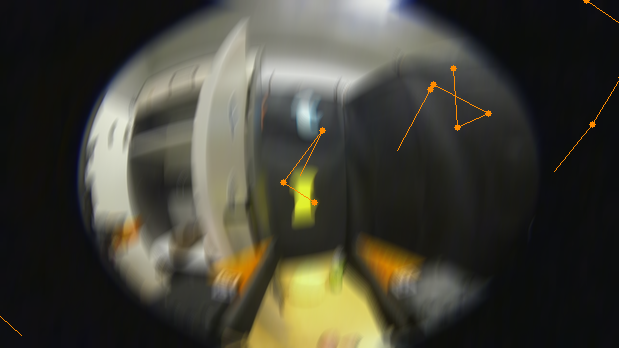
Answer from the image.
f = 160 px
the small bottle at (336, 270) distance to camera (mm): 575
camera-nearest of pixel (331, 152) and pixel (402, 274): pixel (402, 274)
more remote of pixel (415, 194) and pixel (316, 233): pixel (316, 233)
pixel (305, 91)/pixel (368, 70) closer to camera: pixel (305, 91)
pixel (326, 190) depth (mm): 1098
